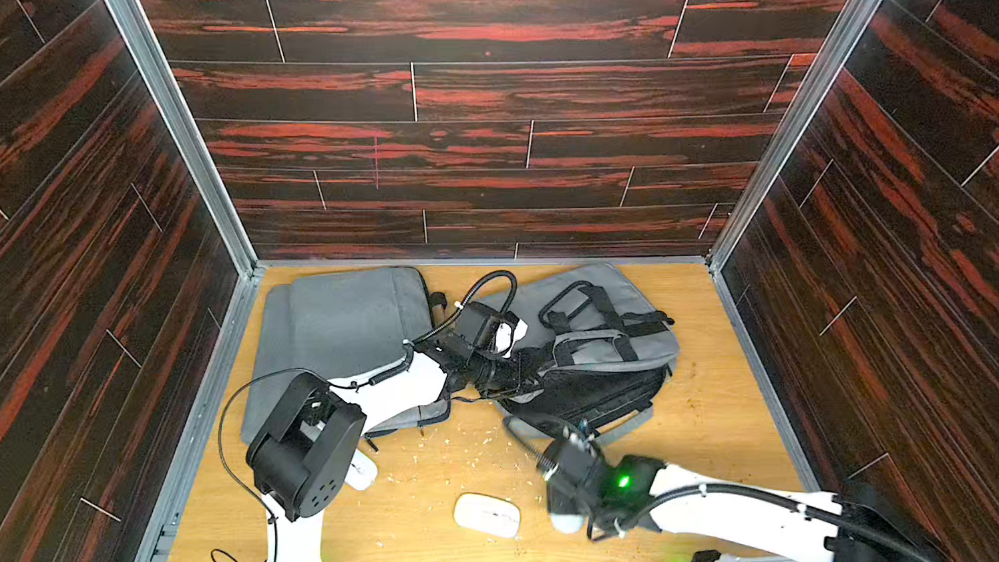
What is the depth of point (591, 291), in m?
1.060
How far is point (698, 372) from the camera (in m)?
1.018
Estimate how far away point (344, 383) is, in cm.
55.1
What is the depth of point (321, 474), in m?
0.486
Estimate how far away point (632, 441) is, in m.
0.930
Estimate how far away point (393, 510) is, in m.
0.847
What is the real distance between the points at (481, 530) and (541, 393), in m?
0.254
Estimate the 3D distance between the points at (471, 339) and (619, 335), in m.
0.363
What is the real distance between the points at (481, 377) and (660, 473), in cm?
29.0
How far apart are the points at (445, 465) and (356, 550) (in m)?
0.204
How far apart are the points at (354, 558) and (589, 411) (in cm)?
49.4
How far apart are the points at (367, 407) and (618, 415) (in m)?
0.602
